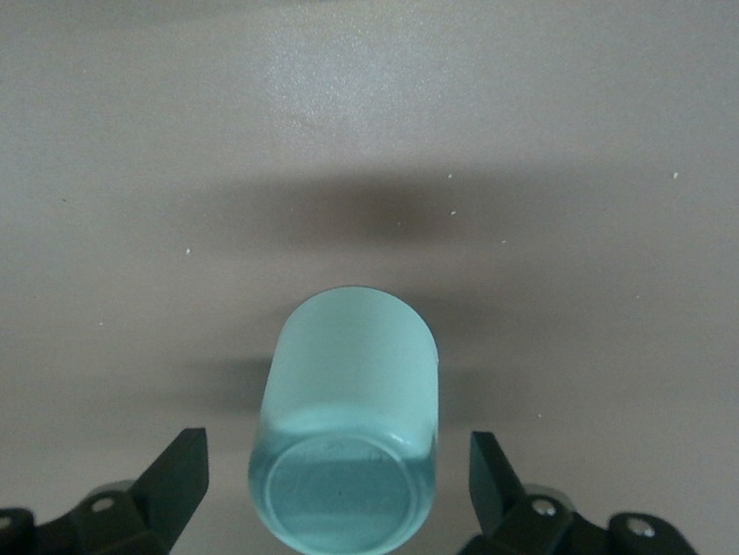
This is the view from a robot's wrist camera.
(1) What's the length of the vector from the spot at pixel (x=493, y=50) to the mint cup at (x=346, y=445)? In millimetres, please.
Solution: approx 149 millimetres
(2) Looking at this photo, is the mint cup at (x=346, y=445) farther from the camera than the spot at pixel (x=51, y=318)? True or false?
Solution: False.
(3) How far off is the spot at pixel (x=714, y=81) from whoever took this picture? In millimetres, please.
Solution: Close to 167 millimetres.
